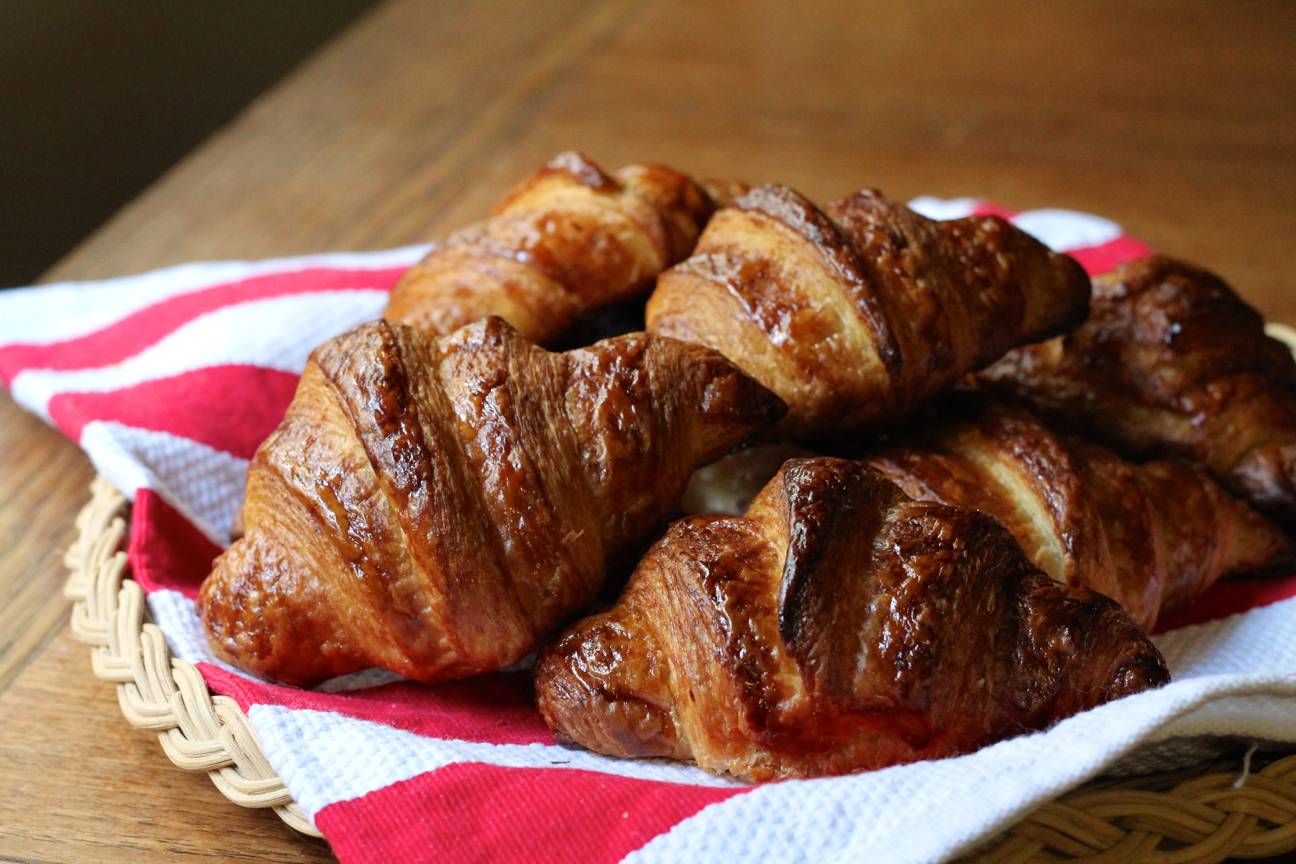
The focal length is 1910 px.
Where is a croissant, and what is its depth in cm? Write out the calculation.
Pixel: (836, 639)
Edge pixels: (541, 654), (1132, 623)
Span in pixels = √((1132 − 541)² + (654 − 623)²) = 592 px
True span ≈ 12.8 cm
Depth = focal length × true span / span in pixels = 1910 × 12.8 / 592 = 41.3 cm
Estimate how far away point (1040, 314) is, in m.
0.489
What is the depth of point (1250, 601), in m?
0.498
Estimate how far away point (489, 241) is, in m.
0.528
